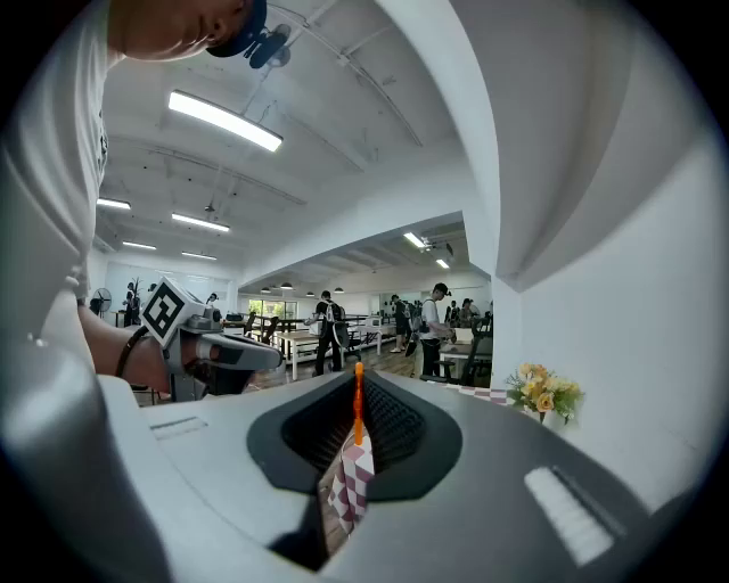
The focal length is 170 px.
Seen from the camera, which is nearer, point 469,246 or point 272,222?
point 469,246

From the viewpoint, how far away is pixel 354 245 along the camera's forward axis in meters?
2.402

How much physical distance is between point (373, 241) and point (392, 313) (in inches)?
119.69

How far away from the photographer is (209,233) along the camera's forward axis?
14.771 ft

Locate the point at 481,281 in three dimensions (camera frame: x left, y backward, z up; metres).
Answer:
(-3.782, -4.942, 0.246)

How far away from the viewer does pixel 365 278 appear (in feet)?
18.470

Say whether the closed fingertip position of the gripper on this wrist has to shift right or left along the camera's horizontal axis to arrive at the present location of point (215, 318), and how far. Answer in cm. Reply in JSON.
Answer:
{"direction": "left", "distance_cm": 21.4}

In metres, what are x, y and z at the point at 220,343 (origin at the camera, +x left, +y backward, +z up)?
(0.172, -0.166, -0.065)

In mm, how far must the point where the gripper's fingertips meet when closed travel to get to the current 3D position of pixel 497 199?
536

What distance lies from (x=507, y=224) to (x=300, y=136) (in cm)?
264.2

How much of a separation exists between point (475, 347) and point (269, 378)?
326.3cm

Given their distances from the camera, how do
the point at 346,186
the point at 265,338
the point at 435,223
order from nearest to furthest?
the point at 435,223 < the point at 346,186 < the point at 265,338

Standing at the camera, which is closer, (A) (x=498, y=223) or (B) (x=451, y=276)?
(A) (x=498, y=223)

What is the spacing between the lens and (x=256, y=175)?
2.399 meters

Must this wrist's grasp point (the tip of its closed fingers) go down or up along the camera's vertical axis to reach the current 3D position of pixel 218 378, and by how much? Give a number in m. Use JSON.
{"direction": "down", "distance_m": 0.073}

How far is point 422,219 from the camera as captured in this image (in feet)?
5.474

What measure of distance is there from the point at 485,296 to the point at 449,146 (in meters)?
5.130

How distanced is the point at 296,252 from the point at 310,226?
0.605 m

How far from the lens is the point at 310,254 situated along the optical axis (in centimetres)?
294.6

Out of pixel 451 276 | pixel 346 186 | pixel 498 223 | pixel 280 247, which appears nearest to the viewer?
pixel 498 223

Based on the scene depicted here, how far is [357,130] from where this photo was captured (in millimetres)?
1742

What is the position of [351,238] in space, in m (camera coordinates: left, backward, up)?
(0.176, -2.309, 0.701)

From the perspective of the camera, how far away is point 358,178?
234.8cm

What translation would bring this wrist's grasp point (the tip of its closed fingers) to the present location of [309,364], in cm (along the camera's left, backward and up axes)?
(125.1, -356.1, -168.2)

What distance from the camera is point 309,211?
10.298 feet

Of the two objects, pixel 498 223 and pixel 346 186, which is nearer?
pixel 498 223

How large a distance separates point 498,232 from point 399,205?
1.561 m
